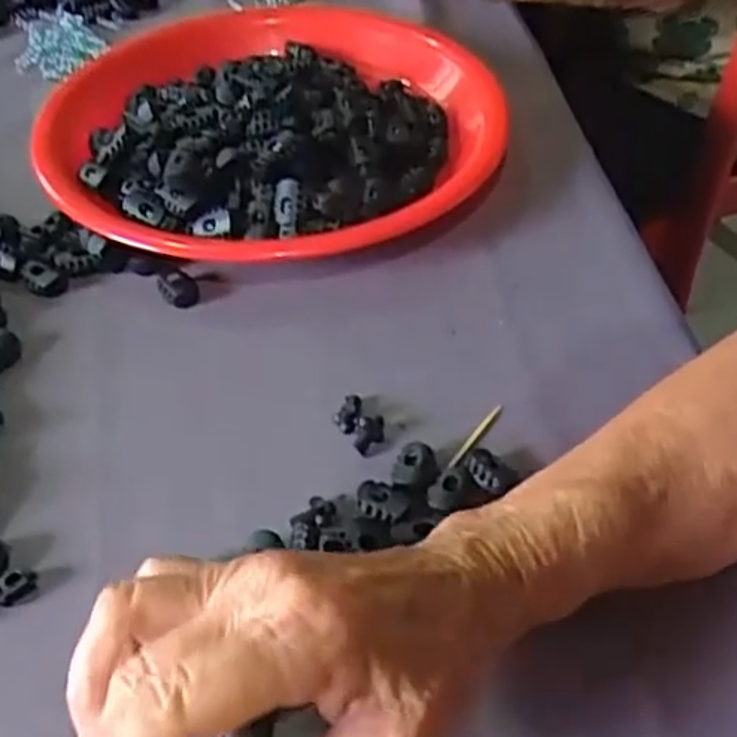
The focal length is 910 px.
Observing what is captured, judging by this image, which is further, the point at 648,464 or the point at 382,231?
the point at 382,231

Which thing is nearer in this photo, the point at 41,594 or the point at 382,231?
the point at 41,594

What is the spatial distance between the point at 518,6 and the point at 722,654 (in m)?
0.52

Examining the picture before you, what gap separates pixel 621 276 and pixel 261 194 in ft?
0.59

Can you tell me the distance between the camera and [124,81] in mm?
559

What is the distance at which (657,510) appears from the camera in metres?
0.30

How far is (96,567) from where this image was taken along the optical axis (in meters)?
0.34

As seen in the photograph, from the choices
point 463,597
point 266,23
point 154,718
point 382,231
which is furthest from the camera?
point 266,23

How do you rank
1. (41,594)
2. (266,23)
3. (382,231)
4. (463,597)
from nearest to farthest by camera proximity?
(463,597) → (41,594) → (382,231) → (266,23)

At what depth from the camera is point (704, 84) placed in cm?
73.9

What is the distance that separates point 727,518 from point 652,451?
0.113 ft

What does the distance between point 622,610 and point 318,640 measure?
13.4cm

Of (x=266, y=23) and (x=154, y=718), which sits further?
(x=266, y=23)

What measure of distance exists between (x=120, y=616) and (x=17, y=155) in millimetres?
379

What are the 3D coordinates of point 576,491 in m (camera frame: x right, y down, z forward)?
(0.068, 0.040, 0.295)

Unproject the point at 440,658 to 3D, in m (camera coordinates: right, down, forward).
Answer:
(0.020, 0.079, 0.244)

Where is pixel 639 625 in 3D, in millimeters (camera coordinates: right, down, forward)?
(93, 88, 306)

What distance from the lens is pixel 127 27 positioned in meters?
0.65

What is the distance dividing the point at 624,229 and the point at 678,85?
334mm

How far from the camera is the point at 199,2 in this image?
69.3 cm

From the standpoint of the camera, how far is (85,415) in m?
0.39

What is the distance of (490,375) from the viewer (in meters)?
0.41

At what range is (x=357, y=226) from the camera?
440mm
